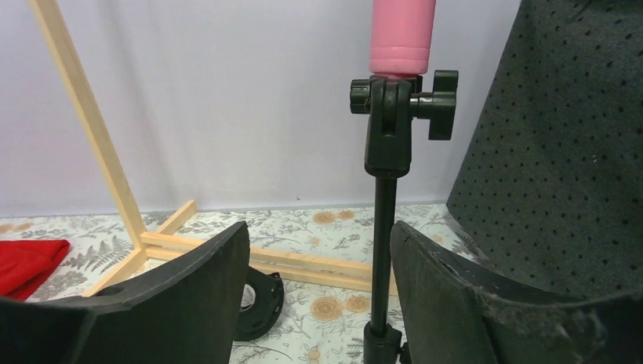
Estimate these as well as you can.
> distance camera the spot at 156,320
67 millimetres.
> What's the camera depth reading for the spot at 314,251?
528 millimetres.
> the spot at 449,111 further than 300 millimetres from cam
No.
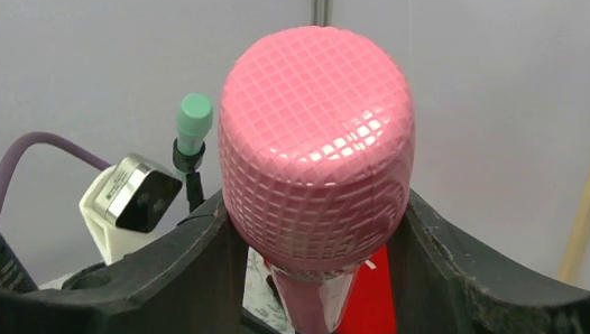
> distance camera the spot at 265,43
103 millimetres.
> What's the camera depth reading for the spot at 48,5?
657 millimetres.
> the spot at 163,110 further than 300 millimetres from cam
Yes.
